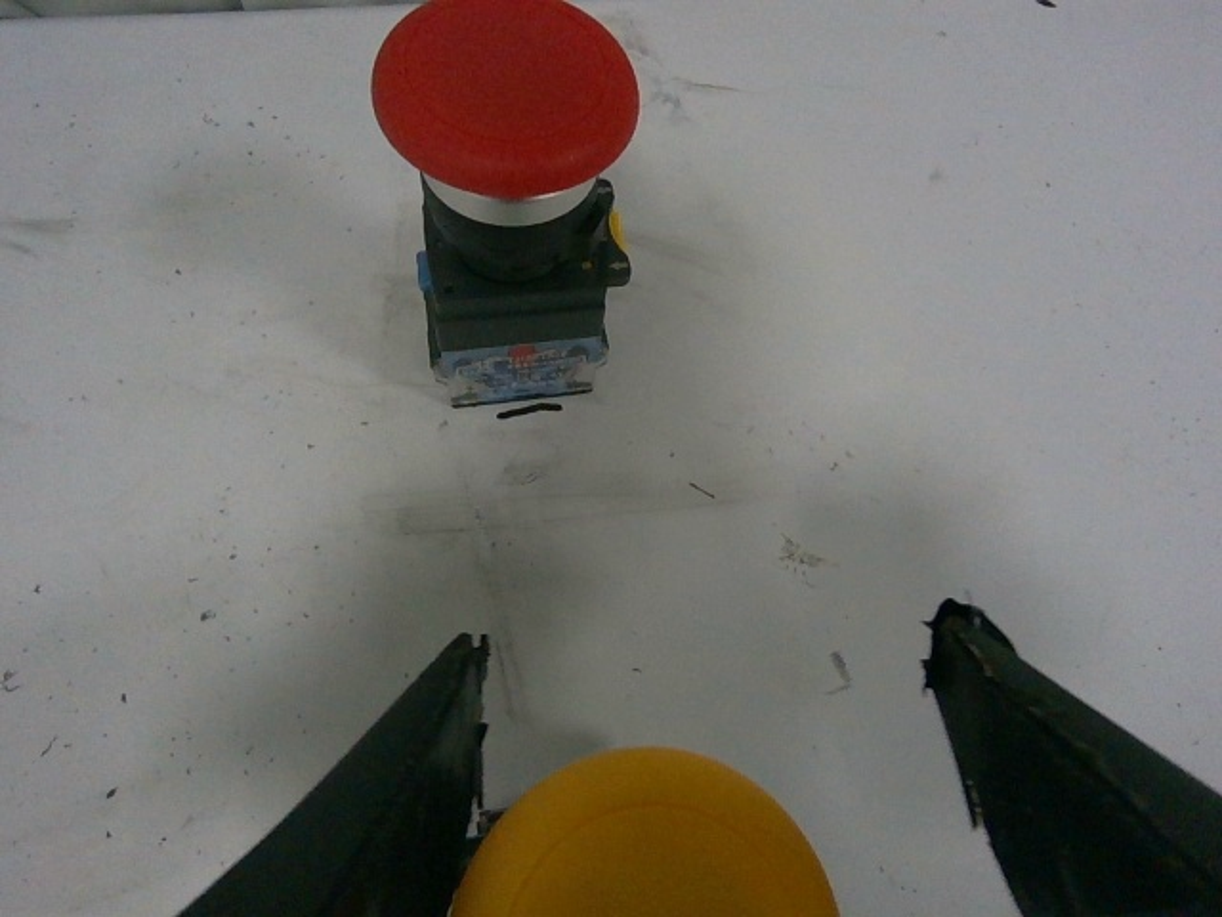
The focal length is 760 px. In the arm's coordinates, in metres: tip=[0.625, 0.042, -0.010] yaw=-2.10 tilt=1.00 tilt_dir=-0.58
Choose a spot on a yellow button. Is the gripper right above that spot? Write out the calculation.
Yellow button: at (646, 841)
Where the gripper would land: (627, 708)
Gap right in the image ≈ -0.006 m, ignoring height (the point only appears right of the landing spot because of the viewpoint)
Gap up in the image ≈ -0.025 m
Image right, in the arm's axes = (cos(yaw), sin(yaw)) = (cos(-2.10), sin(-2.10)) = (-0.505, -0.863)
Image up, in the arm's axes = (-sin(yaw), cos(yaw)) = (0.863, -0.505)
Move = gap right × image right + gap up × image up = -0.006 × (-0.505, -0.863) + (-0.025) × (0.863, -0.505) = (-0.019, 0.018) m
Goal = tip + move = (0.625, 0.042) + (-0.019, 0.018) = (0.606, 0.060) m
Distance to move = √((-0.019)² + 0.018²) = 0.026 m
Lined up (within 0.02 m)? 0.026 ≥ 0.02, so no
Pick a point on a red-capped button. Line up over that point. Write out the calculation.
Red-capped button: at (506, 98)
Where the gripper would land: (627, 708)
Gap right in the image ≈ -0.027 m
Gap up in the image ≈ 0.071 m
Image right, in the arm's axes = (cos(yaw), sin(yaw)) = (cos(-2.10), sin(-2.10)) = (-0.505, -0.863)
Image up, in the arm's axes = (-sin(yaw), cos(yaw)) = (0.863, -0.505)
Move = gap right × image right + gap up × image up = -0.027 × (-0.505, -0.863) + 0.071 × (0.863, -0.505) = (0.075, -0.013) m
Goal = tip + move = (0.625, 0.042) + (0.075, -0.013) = (0.700, 0.029) m
Distance to move = √(0.075² + (-0.013)²) = 0.076 m
Lined up to begin with (within 0.02 m)? 0.076 ≥ 0.02, so no
